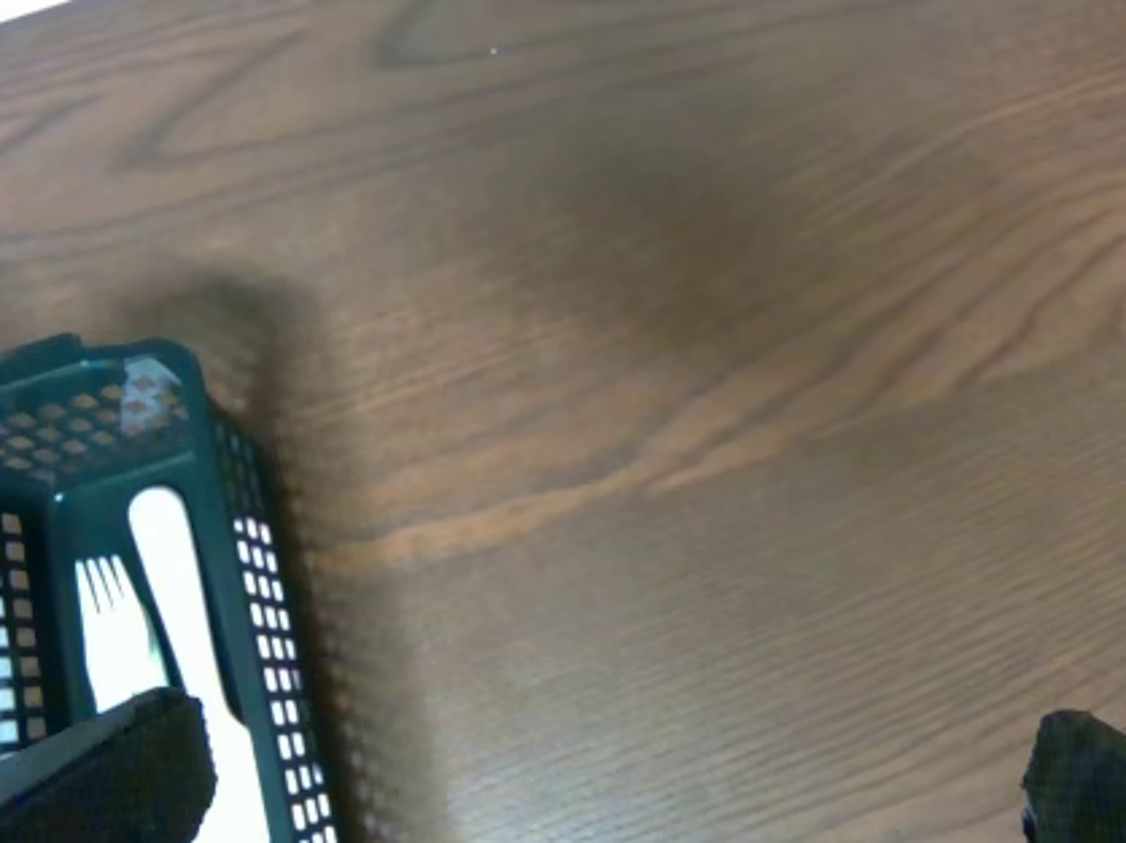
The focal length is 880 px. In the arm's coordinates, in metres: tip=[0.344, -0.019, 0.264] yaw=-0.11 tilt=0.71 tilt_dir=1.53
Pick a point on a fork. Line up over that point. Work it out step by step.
Fork: at (125, 663)
Spot straight below the gripper: (656, 715)
Error right in the picture ≈ -0.220 m
Error up in the picture ≈ 0.019 m
Picture right, in the arm's axes = (cos(yaw), sin(yaw)) = (cos(-0.11), sin(-0.11)) = (0.994, -0.110)
Picture up, in the arm's axes = (-sin(yaw), cos(yaw)) = (0.110, 0.994)
Move = error right * picture right + error up * picture up = -0.220 * (0.994, -0.110) + 0.019 * (0.110, 0.994) = (-0.217, 0.043) m
New position = tip + move = (0.344, -0.019) + (-0.217, 0.043) = (0.127, 0.024) m
Length of the move = sqrt((-0.217)^2 + 0.043^2) = 0.221 m
Lined up before the move (within 0.02 m)? 0.221 >= 0.02, so no
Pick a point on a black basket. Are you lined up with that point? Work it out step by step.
Black basket: at (1, 475)
Spot straight below the gripper: (656, 715)
Error right in the picture ≈ -0.266 m
Error up in the picture ≈ 0.092 m
Picture right, in the arm's axes = (cos(yaw), sin(yaw)) = (cos(-0.11), sin(-0.11)) = (0.994, -0.110)
Picture up, in the arm's axes = (-sin(yaw), cos(yaw)) = (0.110, 0.994)
Move = error right * picture right + error up * picture up = -0.266 * (0.994, -0.110) + 0.092 * (0.110, 0.994) = (-0.254, 0.121) m
New position = tip + move = (0.344, -0.019) + (-0.254, 0.121) = (0.090, 0.102) m
Length of the move = sqrt((-0.254)^2 + 0.121^2) = 0.281 m
Lined up (within 0.02 m)? 0.281 >= 0.02, so no
